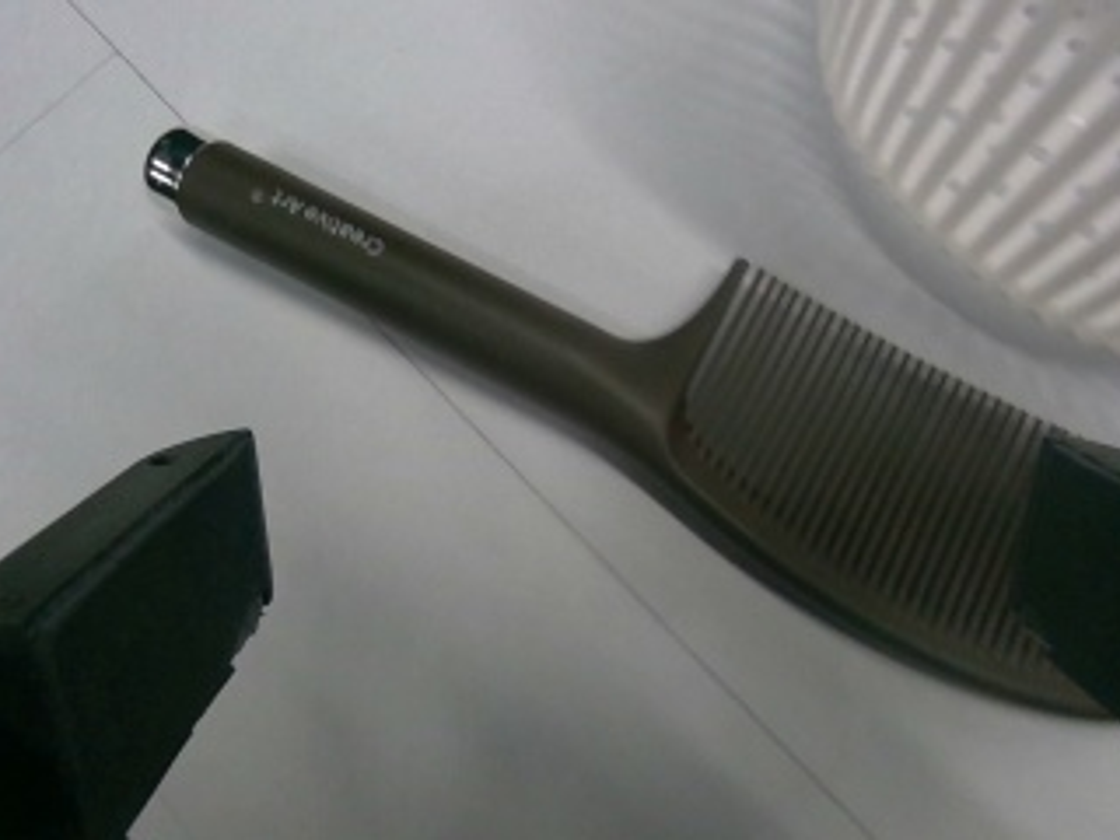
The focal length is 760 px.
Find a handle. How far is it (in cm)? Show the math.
Position in the image: (362, 260)
Endpoints: (150, 155), (641, 401)
Apparent size = √((641 - 150)² + (401 - 155)²) = 549 px
True size ≈ 10.8 cm
Depth = focal length × true size / apparent size = 760 × 10.8 / 549 = 15.0 cm
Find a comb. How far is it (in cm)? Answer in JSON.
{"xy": [841, 463], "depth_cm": 13.8}
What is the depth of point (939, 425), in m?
0.139
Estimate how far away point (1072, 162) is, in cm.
10.5
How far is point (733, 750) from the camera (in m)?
0.136
